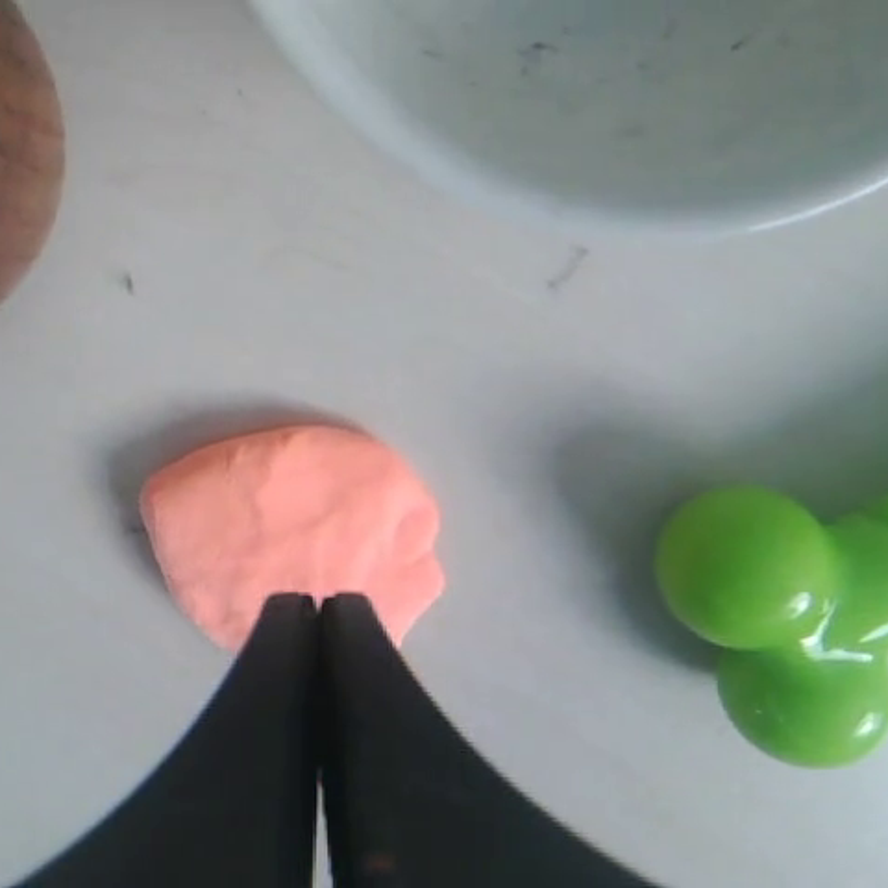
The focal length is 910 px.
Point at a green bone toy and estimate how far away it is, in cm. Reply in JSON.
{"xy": [800, 596], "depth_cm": 16.3}
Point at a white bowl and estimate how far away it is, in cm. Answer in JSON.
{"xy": [689, 115], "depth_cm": 14.6}
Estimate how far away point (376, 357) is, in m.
0.186
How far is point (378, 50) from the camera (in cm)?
14.3
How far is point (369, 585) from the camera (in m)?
0.191
